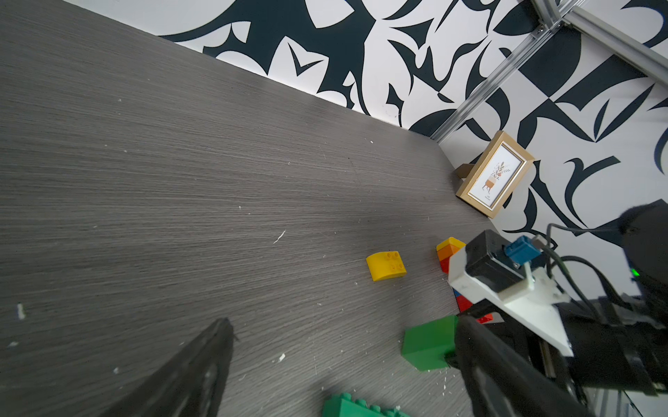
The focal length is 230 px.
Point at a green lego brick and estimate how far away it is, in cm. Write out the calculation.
Position in the image: (428, 339)
Edge pixels: (426, 370), (431, 322)
Apparent size = sqrt((431 - 426)^2 + (370 - 322)^2) = 48 px
True size ≈ 5.3 cm
Depth = focal length * true size / apparent size = 230 * 5.3 / 48 = 25.4 cm
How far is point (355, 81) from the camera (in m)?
0.611
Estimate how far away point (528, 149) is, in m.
0.732
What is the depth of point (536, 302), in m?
0.184
